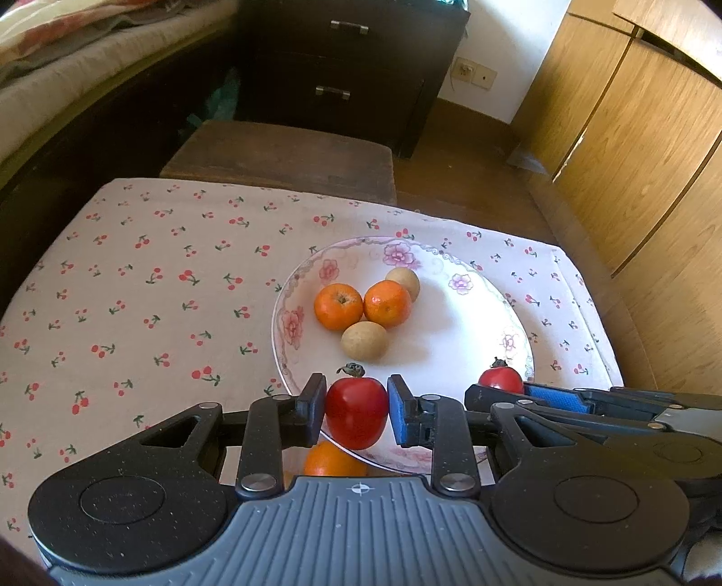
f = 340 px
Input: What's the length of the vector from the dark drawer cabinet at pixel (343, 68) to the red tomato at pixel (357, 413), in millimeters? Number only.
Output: 875
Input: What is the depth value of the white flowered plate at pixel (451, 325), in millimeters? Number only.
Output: 264
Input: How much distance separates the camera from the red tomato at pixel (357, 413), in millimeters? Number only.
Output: 134
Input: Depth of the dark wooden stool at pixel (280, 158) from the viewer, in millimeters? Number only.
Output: 369
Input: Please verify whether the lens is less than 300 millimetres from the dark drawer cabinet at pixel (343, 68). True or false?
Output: False
